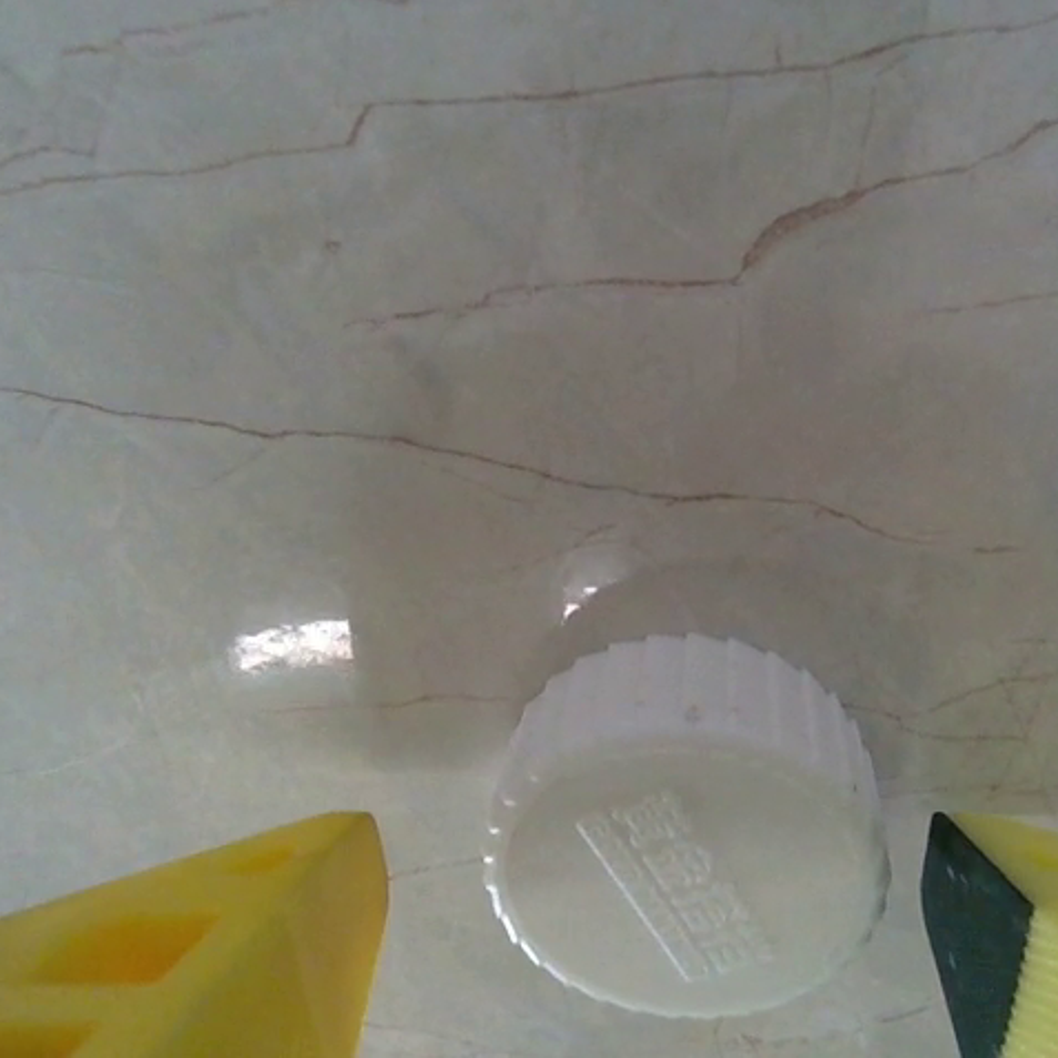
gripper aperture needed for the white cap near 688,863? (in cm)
3.8 cm, roughly.

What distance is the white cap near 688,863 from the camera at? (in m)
Roughly 0.086 m.

